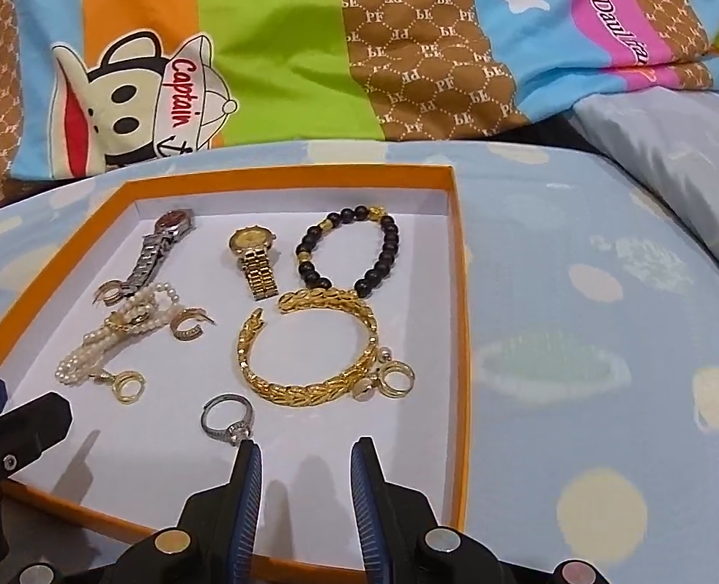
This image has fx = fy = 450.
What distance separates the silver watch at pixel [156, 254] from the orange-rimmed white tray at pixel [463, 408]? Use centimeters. ~18.7 cm
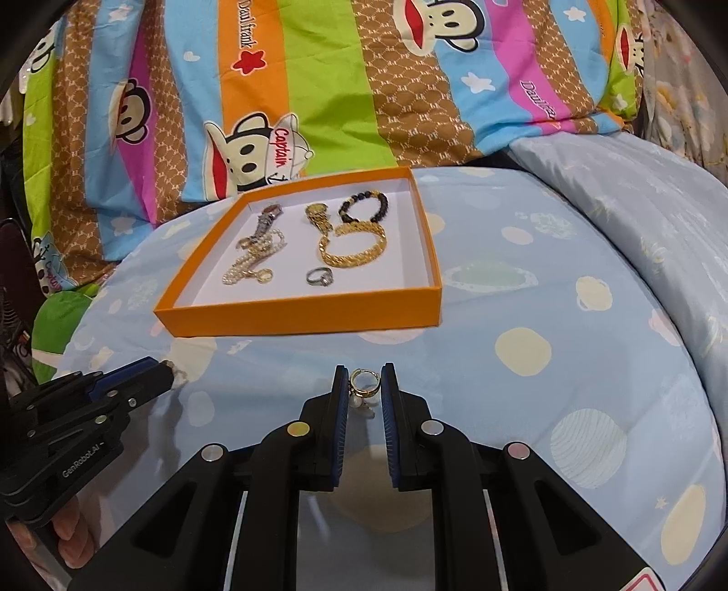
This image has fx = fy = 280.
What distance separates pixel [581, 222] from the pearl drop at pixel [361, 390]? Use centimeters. ~28.1 cm
